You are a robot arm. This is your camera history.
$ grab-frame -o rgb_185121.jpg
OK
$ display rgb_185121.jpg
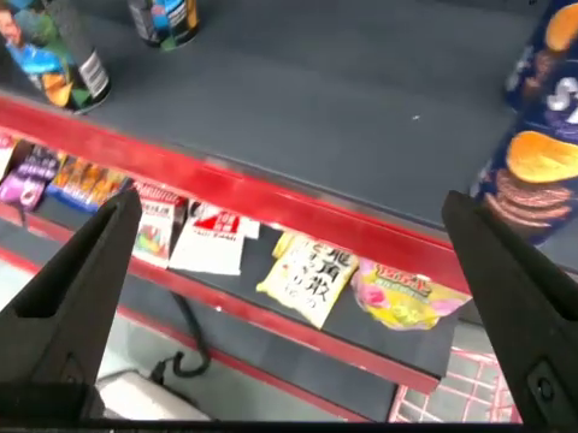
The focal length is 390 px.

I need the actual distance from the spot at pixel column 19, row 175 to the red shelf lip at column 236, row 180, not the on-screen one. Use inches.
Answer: 29.7
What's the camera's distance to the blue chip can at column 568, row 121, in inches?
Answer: 8.2
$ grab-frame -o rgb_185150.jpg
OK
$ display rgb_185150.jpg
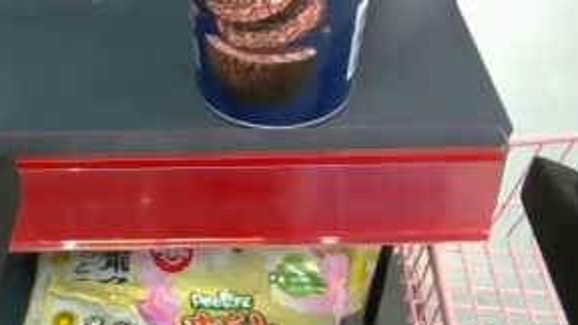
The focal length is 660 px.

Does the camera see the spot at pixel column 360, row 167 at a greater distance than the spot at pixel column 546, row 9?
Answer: no
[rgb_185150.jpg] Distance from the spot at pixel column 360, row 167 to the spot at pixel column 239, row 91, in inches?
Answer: 2.2
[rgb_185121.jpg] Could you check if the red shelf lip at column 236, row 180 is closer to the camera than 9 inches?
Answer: no
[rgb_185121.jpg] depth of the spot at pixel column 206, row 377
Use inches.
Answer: 44.1
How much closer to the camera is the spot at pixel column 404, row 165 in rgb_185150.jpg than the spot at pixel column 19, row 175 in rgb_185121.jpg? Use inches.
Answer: 22.8
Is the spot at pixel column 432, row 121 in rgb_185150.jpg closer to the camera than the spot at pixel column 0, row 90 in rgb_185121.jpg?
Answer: yes
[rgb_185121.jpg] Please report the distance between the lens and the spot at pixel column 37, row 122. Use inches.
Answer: 15.7
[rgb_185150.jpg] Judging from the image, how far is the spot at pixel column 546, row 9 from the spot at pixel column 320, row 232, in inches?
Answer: 81.2
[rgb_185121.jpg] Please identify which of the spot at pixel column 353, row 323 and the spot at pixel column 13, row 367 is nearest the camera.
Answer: spot at pixel column 13, row 367
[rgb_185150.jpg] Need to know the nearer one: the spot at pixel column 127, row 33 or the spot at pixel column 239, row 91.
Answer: spot at pixel column 239, row 91
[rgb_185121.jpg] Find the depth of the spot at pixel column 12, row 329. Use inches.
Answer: 2.8
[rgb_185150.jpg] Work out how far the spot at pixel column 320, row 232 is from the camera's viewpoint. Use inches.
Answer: 11.0
